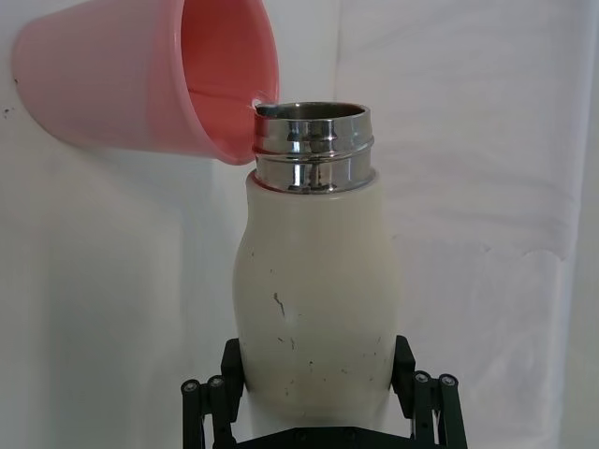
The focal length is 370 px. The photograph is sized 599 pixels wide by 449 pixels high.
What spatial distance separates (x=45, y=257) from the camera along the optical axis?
0.500ft

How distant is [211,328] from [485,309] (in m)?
0.334

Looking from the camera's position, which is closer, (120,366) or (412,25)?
(120,366)

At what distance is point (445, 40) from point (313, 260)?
0.451 m

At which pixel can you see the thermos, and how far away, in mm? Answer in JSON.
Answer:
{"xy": [314, 310], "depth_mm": 122}

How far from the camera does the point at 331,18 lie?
47.7cm

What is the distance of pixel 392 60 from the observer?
0.479 meters

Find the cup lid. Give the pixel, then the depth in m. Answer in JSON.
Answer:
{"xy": [151, 79], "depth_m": 0.108}

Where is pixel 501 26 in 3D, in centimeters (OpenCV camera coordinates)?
(23.4, -24.1, 43.0)

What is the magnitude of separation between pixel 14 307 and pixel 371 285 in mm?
137

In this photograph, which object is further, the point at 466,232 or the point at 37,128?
the point at 466,232

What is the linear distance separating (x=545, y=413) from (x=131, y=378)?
459mm

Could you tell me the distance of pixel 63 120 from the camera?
5.49 inches

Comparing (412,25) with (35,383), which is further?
(412,25)

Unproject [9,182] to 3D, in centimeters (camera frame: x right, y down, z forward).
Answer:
(-11.1, -1.8, 13.8)

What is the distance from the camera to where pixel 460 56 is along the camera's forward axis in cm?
44.7

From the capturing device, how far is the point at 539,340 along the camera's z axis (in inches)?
16.68

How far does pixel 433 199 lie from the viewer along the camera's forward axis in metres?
0.461

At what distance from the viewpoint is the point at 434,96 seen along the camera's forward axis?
45.9 centimetres
